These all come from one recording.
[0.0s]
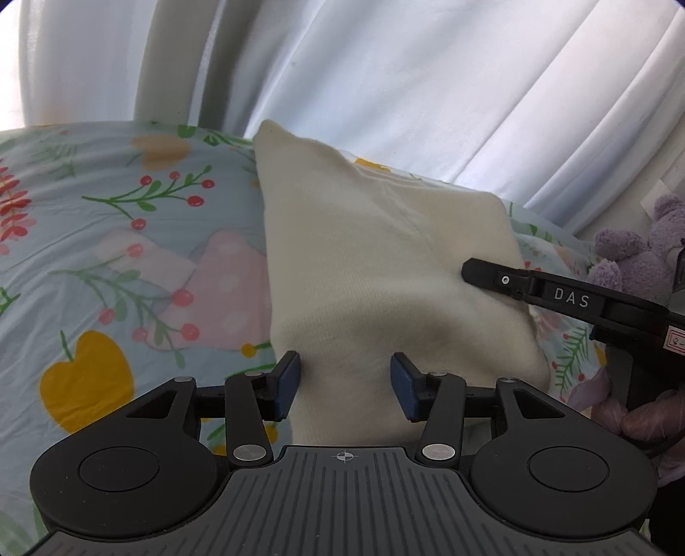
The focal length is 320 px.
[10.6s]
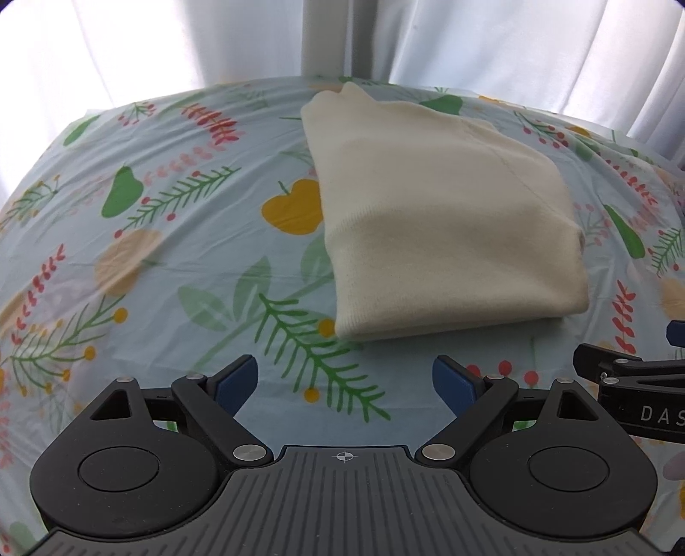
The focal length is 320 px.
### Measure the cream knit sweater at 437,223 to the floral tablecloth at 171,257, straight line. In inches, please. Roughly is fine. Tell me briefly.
Best guess: 8 inches.

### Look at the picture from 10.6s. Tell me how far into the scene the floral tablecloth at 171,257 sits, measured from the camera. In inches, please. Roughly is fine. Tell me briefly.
10 inches, roughly.

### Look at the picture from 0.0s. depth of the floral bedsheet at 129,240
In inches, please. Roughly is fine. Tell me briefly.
It's roughly 8 inches from the lens.

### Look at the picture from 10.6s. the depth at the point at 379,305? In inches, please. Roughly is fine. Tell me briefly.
The camera is 7 inches from the point at 379,305.

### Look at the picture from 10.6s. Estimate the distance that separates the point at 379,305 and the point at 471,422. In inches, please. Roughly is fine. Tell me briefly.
Straight line: 5 inches.

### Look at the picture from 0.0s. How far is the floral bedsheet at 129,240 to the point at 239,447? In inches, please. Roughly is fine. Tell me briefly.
My estimate is 8 inches.

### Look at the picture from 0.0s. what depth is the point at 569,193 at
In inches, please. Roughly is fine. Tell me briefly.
22 inches.

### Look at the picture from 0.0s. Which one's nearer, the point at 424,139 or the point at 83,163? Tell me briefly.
That would be the point at 83,163.

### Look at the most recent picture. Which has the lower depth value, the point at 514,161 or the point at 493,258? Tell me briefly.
That's the point at 493,258.

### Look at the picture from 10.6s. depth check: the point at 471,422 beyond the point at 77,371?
no

